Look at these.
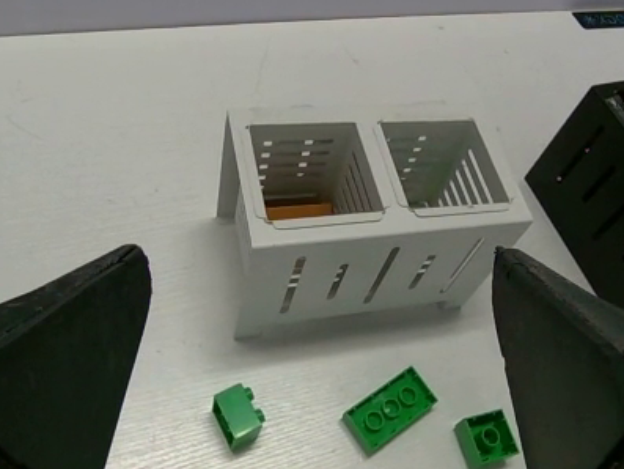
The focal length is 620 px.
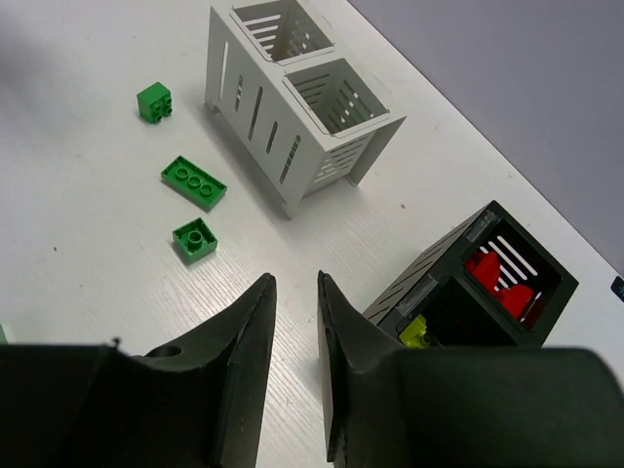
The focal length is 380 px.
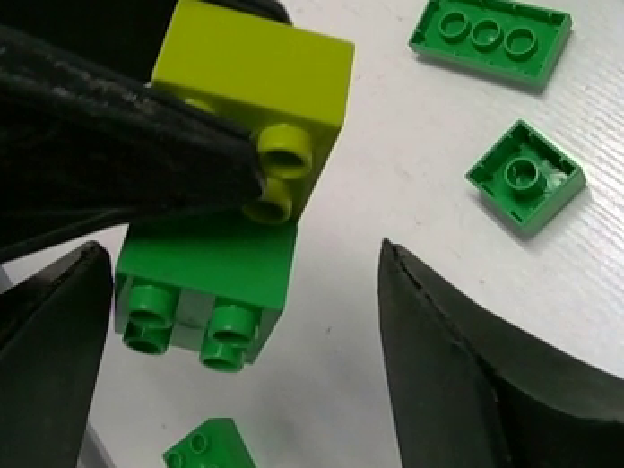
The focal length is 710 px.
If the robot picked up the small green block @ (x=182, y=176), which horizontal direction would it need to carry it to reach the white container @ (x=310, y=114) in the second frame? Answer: right
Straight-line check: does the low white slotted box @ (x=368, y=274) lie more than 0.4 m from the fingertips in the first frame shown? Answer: no
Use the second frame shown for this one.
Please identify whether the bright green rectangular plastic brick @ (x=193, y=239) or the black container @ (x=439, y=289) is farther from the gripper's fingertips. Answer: the bright green rectangular plastic brick
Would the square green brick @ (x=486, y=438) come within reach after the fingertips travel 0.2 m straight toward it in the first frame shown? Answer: no
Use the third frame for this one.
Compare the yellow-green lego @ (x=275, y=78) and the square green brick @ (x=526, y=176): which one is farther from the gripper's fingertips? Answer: the square green brick
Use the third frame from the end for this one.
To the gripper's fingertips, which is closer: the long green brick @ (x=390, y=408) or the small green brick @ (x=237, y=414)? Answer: the small green brick
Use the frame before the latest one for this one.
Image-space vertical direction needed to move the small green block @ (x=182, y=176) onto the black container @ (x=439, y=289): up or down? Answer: down
